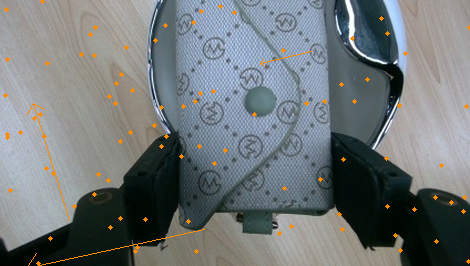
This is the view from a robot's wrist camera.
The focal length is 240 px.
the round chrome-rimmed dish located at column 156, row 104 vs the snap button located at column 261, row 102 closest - The snap button.
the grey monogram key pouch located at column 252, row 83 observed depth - 85 millimeters.
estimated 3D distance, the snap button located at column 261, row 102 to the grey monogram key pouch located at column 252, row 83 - 7 millimeters.
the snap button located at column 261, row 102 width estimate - 10 millimeters.
